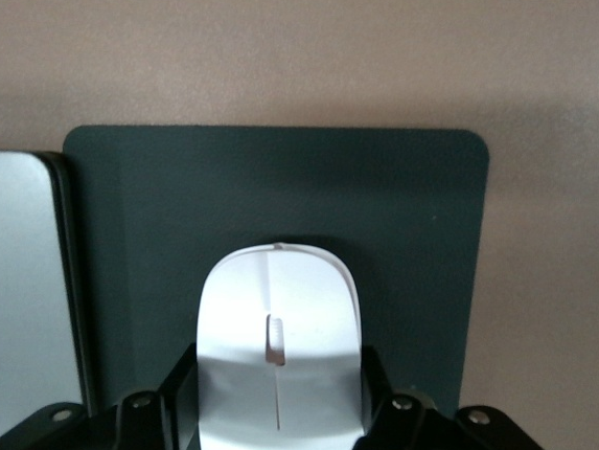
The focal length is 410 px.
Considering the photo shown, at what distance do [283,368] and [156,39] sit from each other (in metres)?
0.125

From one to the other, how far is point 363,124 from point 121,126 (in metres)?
0.092

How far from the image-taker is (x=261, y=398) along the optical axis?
0.444ft

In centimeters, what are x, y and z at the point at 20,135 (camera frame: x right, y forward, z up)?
(-11.0, 16.1, 3.5)

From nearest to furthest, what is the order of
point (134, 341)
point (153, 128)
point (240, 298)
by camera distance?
1. point (240, 298)
2. point (153, 128)
3. point (134, 341)

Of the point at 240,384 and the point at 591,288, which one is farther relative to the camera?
the point at 591,288

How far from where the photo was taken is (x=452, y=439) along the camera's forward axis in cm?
10.6

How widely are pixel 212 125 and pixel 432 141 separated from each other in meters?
0.082

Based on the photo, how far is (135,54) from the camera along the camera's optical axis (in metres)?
0.150

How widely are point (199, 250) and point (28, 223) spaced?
0.066 metres

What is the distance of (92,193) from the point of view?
0.163 metres

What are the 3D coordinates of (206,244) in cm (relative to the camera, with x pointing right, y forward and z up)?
(-3.7, 16.4, -0.8)

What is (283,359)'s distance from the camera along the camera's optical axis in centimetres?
13.5

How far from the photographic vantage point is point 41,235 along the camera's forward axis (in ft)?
0.522

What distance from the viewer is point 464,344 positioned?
0.166 metres

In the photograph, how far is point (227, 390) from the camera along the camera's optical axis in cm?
13.6

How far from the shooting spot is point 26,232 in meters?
0.159

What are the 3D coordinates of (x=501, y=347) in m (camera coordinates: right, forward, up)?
(0.084, 0.166, -0.051)

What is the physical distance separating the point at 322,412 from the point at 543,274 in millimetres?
101

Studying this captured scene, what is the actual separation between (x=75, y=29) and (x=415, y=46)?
0.124 m

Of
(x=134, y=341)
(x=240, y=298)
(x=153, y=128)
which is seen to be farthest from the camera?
(x=134, y=341)

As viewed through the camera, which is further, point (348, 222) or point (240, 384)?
point (348, 222)

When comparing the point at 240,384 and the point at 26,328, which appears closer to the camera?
the point at 240,384
